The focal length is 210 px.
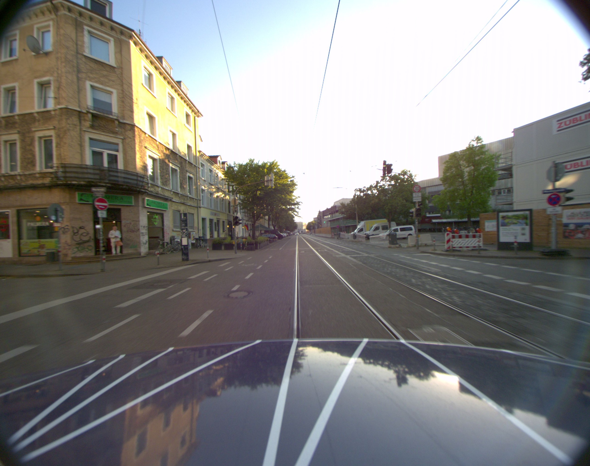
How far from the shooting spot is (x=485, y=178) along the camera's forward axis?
32.2 m

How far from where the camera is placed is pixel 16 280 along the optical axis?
9.39 metres

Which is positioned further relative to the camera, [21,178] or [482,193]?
[482,193]

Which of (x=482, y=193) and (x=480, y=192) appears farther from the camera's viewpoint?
(x=482, y=193)

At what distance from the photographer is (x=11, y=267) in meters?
11.8

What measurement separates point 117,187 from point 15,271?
20.6 ft

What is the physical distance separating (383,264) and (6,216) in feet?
78.8

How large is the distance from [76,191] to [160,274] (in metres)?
7.90

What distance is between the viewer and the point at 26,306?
17.0 ft

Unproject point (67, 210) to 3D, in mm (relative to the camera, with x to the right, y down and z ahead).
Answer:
(-12853, -1367, 11618)

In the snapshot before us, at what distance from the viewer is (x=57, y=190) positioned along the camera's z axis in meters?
11.7

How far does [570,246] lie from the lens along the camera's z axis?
1229 cm

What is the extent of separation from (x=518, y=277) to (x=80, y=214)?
801 inches

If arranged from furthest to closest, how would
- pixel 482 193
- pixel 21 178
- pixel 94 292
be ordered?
pixel 482 193, pixel 21 178, pixel 94 292

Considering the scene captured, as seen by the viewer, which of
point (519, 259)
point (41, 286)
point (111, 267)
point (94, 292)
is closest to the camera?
point (94, 292)

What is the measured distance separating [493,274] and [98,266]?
715 inches

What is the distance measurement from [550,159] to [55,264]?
31732 millimetres

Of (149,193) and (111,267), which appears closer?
(111,267)

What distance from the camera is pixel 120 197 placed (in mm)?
12944

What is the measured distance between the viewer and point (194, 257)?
47.8 ft

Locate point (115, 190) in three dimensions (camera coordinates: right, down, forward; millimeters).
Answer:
(-10892, -2697, 12514)

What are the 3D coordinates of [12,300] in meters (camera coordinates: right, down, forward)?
(-7.93, 1.81, 5.79)

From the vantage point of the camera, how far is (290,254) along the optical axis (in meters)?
15.5
